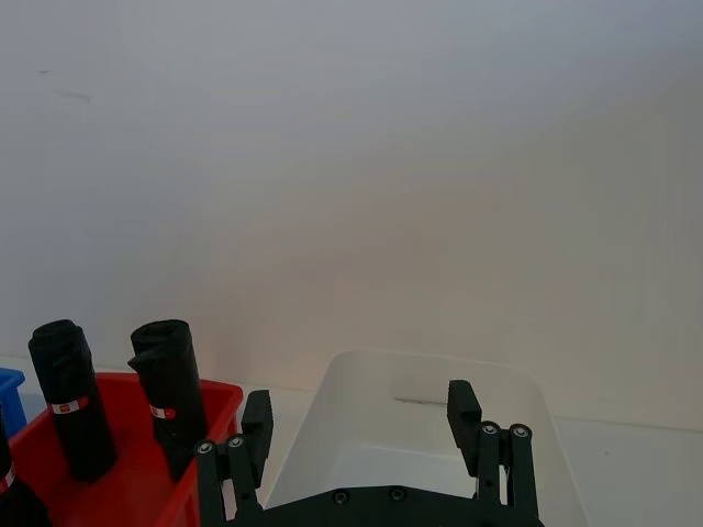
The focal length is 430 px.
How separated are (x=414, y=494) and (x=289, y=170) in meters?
0.390

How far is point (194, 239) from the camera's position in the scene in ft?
1.652

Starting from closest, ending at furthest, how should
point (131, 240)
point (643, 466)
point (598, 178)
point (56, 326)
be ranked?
point (56, 326)
point (598, 178)
point (643, 466)
point (131, 240)

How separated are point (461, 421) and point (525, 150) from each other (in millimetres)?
342

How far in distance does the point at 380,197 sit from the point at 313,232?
0.276 ft

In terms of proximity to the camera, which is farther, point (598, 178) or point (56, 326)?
point (598, 178)

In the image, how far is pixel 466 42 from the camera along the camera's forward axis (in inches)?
15.42

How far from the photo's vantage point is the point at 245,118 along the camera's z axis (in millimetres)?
445

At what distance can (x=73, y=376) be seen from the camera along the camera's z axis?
375 millimetres

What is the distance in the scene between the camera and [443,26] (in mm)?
390

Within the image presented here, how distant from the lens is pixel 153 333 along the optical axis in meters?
0.370

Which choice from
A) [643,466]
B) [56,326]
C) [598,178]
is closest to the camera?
[56,326]

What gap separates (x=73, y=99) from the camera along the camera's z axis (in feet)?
1.527

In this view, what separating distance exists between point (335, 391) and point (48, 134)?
0.428 metres

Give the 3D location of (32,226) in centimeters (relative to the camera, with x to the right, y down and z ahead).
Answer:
(-39.2, -4.6, 52.8)

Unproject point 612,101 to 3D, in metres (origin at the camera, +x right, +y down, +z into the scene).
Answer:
(0.240, -0.149, 0.392)

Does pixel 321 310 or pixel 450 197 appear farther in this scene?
pixel 321 310

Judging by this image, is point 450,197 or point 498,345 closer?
point 450,197

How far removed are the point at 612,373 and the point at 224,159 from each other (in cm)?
49.3

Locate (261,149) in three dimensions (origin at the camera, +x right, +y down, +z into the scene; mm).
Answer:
(-92, -120, 455)

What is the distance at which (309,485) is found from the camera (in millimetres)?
367

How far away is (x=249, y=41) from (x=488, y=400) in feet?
1.375

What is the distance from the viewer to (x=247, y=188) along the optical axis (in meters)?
0.472
